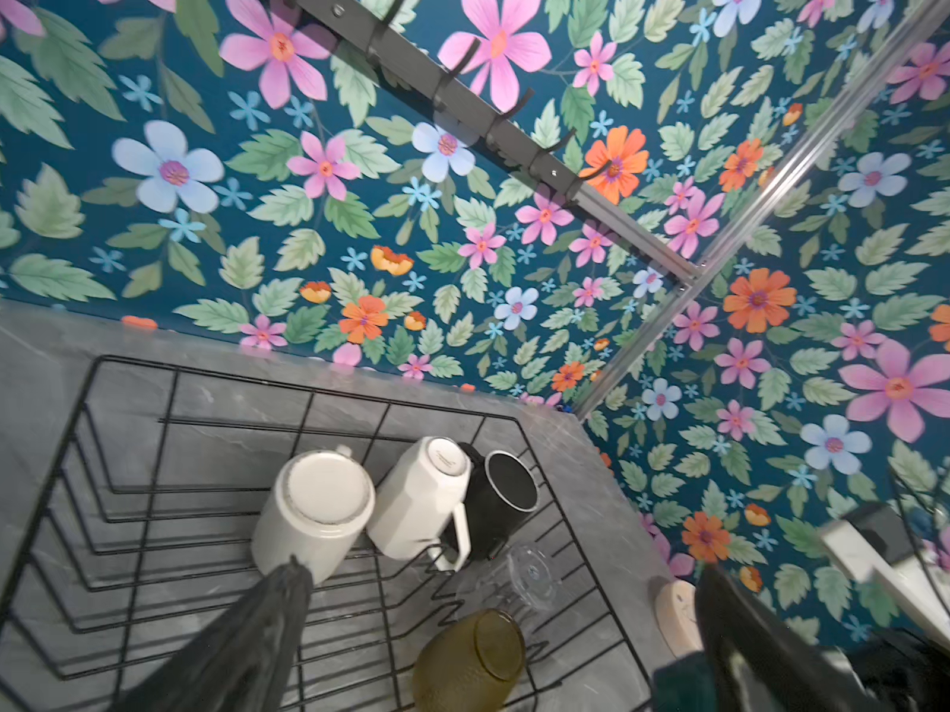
> Suppose a light puff of air blows the white mug at (x=320, y=502) slightly toward the camera's right. Do the white mug at (x=320, y=502) and the black mug at (x=502, y=495) end up closer together or further apart?
closer together
> Of two statements, 'the white mug at (x=320, y=502) is left of the centre' and 'the white mug at (x=320, y=502) is right of the centre', which is true, the second or the first?
the first
